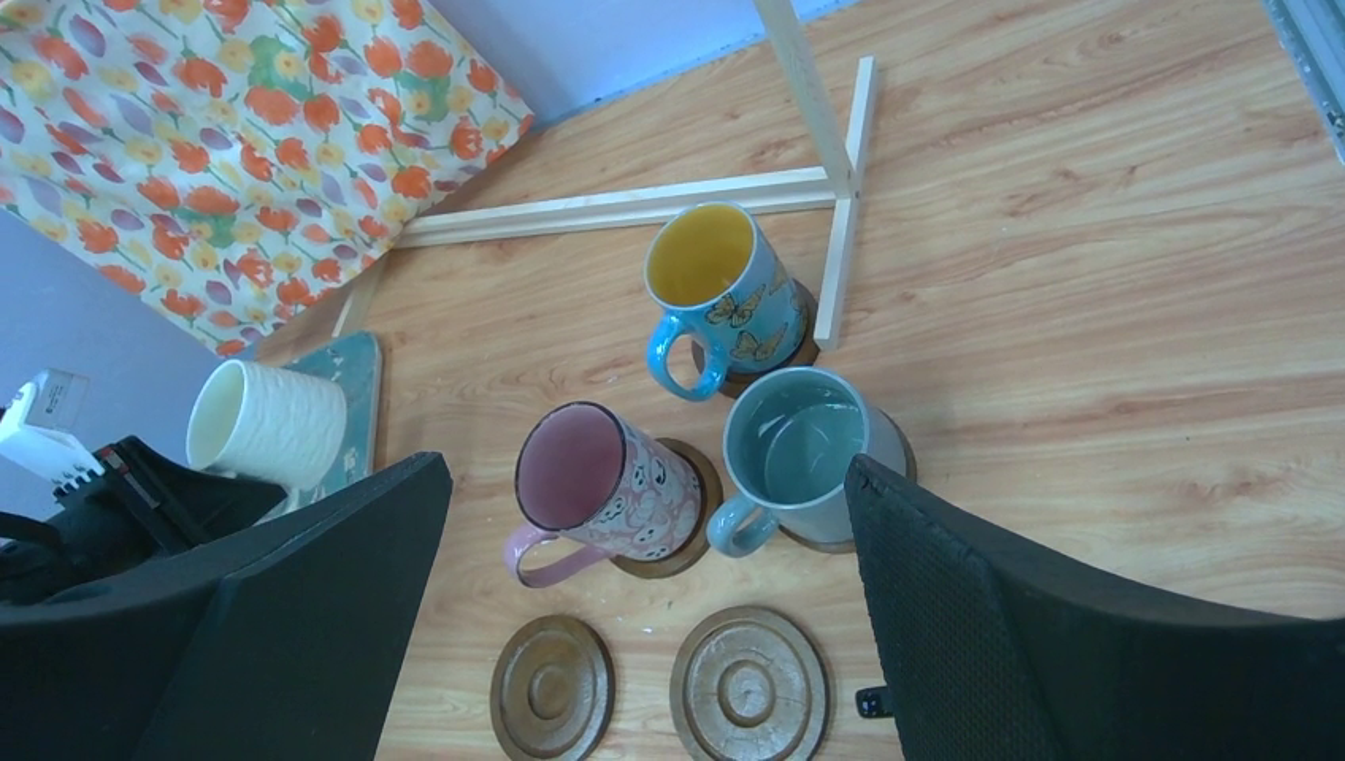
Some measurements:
Query: Which side of the image would the dark coaster at (749,677) move toward on its way to the flowered cloth at (235,133), the left or the right?
Result: left
Query: quick one: does the white mug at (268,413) move right or left to get to the dark coaster at (749,677)?
Result: right
Query: Does the white mug have a width above 79 millimetres?
Result: yes
Query: To put the dark coaster at (749,677) at the flowered cloth at (235,133), which way in the frame must it move? Answer with up or down.
Result: up
